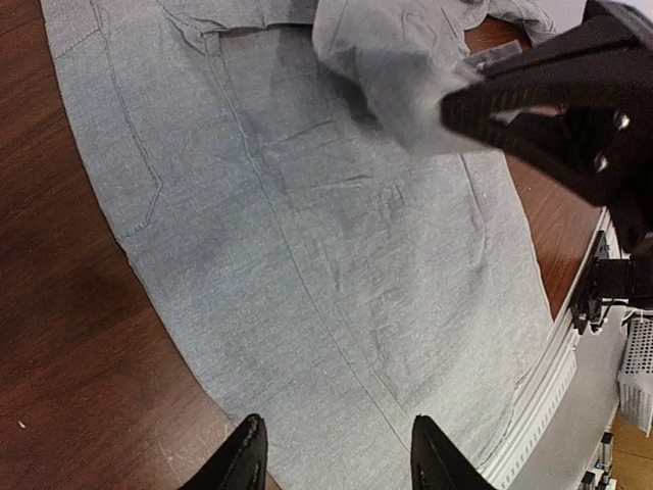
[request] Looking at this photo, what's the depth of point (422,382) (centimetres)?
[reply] About 24.3 centimetres from the camera.
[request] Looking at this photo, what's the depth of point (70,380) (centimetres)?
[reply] About 13.3 centimetres from the camera.
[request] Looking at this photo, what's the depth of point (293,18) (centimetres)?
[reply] About 19.4 centimetres from the camera.
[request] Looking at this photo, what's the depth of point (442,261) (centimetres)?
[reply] About 25.6 centimetres from the camera.
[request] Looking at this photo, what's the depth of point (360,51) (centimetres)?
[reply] About 16.7 centimetres from the camera.
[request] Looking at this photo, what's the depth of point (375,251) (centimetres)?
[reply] About 22.3 centimetres from the camera.
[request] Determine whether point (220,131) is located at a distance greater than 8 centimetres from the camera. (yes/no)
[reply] yes
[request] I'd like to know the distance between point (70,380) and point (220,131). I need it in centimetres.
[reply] Around 15.6 centimetres, point to point.
